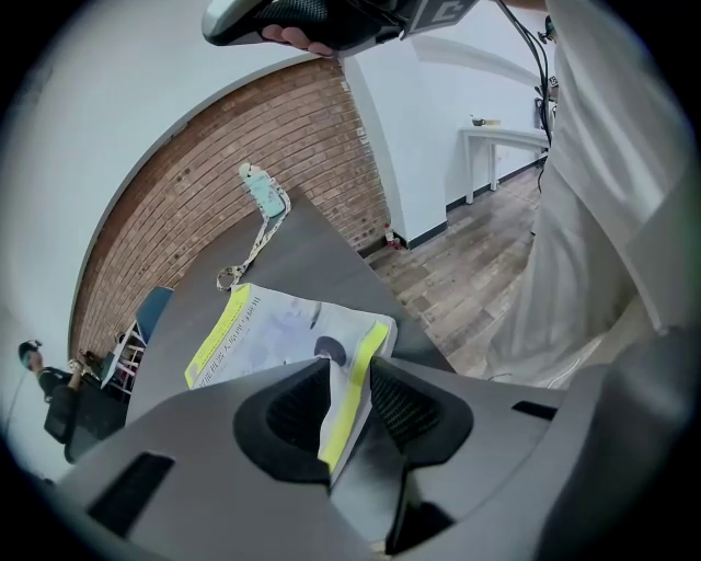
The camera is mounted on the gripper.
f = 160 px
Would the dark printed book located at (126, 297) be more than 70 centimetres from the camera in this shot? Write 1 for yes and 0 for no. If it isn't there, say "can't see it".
can't see it
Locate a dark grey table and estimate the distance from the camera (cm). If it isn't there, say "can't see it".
(318, 235), 35.5 centimetres
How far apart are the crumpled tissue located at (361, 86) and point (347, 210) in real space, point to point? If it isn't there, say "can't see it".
can't see it
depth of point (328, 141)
Point (328, 141) appears at a camera distance of 94.2 centimetres.
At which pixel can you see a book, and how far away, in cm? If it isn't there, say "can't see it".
(274, 328), 19.5 centimetres
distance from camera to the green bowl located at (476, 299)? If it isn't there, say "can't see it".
can't see it
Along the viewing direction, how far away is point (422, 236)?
The camera is separated from point (422, 236) by 138.9 centimetres.
